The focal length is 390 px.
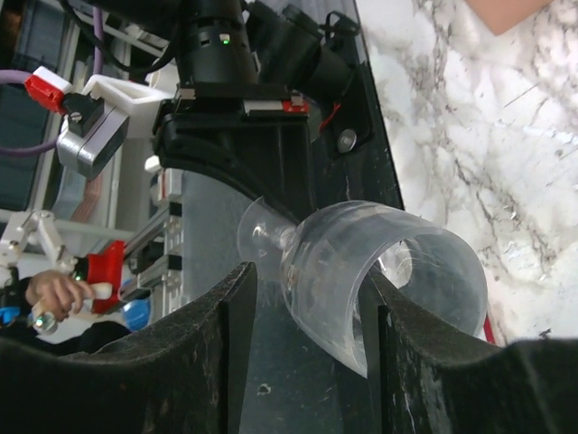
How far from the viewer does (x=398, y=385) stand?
0.076 meters

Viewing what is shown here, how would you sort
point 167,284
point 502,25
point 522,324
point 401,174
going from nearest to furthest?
1. point 522,324
2. point 502,25
3. point 401,174
4. point 167,284

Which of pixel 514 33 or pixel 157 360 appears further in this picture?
pixel 514 33

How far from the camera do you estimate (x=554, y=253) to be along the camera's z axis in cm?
27.6

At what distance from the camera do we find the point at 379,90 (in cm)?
45.6

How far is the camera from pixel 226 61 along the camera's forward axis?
273mm

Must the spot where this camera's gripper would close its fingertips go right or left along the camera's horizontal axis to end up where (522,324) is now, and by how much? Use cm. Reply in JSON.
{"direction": "right", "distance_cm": 17.1}

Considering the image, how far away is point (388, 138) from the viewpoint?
42.9 cm

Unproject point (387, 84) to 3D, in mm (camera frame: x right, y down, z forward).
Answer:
(115, -154, 448)

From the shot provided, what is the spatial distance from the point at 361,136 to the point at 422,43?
0.120m

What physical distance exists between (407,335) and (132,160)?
2526 mm

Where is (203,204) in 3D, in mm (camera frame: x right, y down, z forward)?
(-160, -23, 761)

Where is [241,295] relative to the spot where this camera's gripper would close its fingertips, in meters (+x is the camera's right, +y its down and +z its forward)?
(-0.022, 0.004, -0.026)

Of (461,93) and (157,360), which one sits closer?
(157,360)

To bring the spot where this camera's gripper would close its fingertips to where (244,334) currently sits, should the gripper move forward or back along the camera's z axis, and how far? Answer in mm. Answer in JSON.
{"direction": "back", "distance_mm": 21}

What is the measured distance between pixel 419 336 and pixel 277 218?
0.218 m

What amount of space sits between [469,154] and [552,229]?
0.101m

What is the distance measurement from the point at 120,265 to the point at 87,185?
125.7cm

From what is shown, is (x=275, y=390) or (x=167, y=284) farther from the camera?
(x=167, y=284)

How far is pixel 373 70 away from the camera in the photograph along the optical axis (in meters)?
0.471

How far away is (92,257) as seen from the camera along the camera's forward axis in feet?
3.192

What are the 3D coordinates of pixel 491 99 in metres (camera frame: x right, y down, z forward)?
(0.184, -0.106, 0.340)

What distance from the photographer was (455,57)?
381 millimetres

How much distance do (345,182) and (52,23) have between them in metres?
2.473

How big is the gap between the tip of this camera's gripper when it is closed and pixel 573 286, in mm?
229

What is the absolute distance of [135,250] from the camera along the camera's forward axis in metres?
0.964

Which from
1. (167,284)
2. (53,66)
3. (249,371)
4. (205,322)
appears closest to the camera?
(205,322)
